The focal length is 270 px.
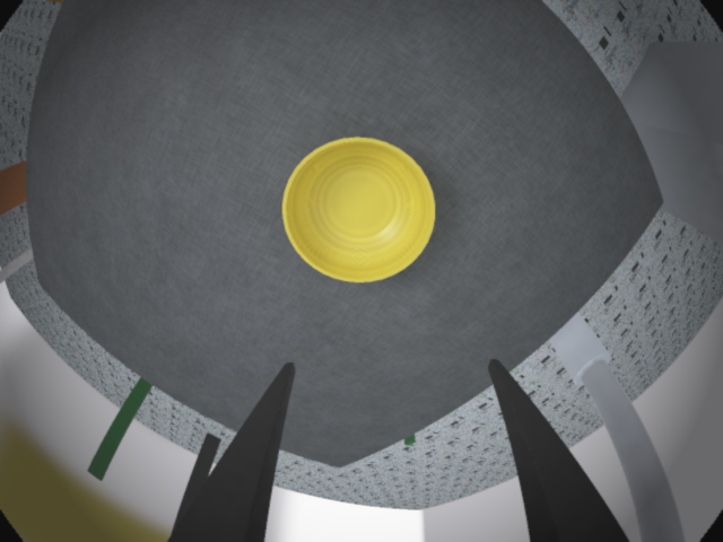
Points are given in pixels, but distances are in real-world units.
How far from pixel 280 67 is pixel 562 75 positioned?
0.269 meters

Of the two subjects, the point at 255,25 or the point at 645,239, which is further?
the point at 645,239

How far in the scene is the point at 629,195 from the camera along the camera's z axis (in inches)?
8.29

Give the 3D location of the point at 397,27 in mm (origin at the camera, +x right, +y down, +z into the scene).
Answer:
(30, -206, 161)

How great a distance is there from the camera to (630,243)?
24.1 cm

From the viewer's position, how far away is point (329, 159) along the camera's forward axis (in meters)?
0.208

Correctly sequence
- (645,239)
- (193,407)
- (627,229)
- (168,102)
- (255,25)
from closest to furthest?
(255,25)
(168,102)
(627,229)
(193,407)
(645,239)

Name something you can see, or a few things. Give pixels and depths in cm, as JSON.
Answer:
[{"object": "bowl", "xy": [358, 209], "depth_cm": 24.3}]

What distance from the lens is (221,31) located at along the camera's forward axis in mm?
156

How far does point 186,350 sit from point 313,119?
1.299 feet

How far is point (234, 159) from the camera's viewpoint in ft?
0.735

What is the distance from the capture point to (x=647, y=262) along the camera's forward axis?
1.038 metres

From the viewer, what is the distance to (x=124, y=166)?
0.220m

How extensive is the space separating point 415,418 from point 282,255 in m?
0.366

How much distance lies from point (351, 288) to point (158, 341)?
1.201 ft

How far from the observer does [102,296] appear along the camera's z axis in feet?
1.072

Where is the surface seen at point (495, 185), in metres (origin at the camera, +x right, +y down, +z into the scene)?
(0.128, -0.082, 0.228)

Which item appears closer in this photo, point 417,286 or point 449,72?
point 449,72
